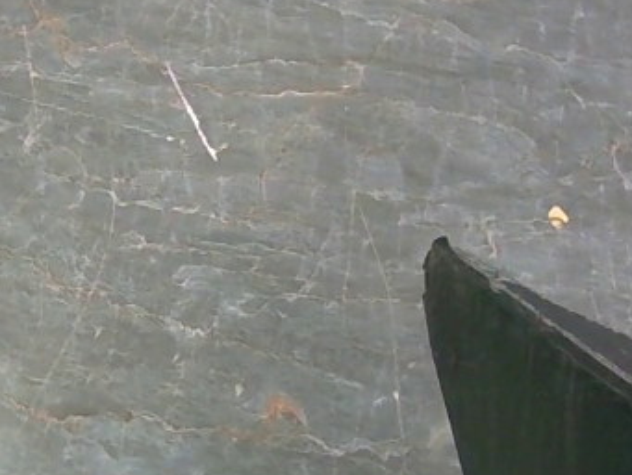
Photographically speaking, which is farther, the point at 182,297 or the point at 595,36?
the point at 595,36

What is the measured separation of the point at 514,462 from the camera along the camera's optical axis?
0.371 ft

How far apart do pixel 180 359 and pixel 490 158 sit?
0.197 m

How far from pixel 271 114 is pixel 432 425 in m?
0.180

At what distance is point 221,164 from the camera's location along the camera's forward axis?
1.391ft

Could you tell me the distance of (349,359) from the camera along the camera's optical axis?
391 mm

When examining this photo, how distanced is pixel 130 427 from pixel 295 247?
119mm

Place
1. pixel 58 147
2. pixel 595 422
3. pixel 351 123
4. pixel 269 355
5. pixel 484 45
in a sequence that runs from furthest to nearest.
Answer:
pixel 484 45, pixel 351 123, pixel 58 147, pixel 269 355, pixel 595 422

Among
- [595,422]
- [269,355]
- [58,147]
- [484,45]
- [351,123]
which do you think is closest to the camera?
[595,422]

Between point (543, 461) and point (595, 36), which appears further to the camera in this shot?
point (595, 36)

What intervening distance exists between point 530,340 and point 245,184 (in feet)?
1.062

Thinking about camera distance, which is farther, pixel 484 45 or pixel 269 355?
pixel 484 45

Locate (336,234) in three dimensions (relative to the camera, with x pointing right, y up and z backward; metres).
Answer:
(0.009, 0.002, -0.416)

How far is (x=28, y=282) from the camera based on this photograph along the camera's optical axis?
1.262 feet

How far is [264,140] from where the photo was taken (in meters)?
0.432

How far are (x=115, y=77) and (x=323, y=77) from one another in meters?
0.117

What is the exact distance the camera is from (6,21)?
0.444 meters

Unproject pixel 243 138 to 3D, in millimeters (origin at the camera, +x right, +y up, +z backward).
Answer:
(-40, 54, -432)

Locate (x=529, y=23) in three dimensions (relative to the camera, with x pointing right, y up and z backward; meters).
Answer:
(0.124, 0.127, -0.485)

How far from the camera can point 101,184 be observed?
0.411 meters

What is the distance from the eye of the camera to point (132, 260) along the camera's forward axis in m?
0.396

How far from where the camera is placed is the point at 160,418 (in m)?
0.368

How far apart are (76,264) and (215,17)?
0.559 ft
